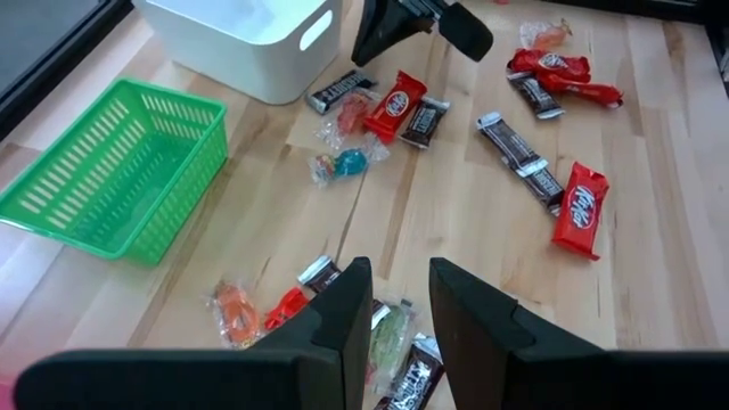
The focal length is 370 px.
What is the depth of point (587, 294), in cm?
29.3
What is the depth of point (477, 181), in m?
0.347
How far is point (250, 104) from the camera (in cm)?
39.0
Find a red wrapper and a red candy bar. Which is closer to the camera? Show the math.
Red wrapper: pixel (578, 221), depth ≈ 31.2 cm
Red candy bar: pixel (383, 121), depth ≈ 36.8 cm
Comparison: 31.2 < 36.8
Closer to the camera: red wrapper
